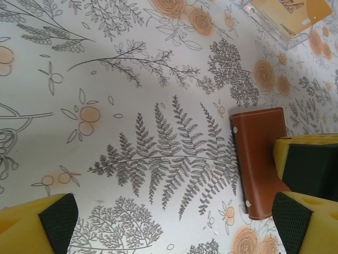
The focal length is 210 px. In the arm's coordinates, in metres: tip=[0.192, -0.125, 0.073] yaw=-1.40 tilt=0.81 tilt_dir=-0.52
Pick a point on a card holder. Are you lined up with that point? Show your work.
Card holder: pixel (258, 159)
Spot straight below the gripper: (125, 186)
Offset right in the image ≈ 0.129 m
Offset up in the image ≈ 0.016 m
Image right, in the arm's axes = (cos(yaw), sin(yaw)) = (cos(-1.40), sin(-1.40)) = (0.170, -0.985)
Image up, in the arm's axes = (-sin(yaw), cos(yaw)) = (0.985, 0.170)
Move = offset right × image right + offset up × image up = 0.129 × (0.170, -0.985) + 0.016 × (0.985, 0.170) = (0.038, -0.124) m
Target = tip + move = (0.192, -0.125) + (0.038, -0.124) = (0.230, -0.249) m
Distance to move = √(0.038² + (-0.124)²) = 0.130 m
Lined up (within 0.02 m)? 0.130 ≥ 0.02, so no
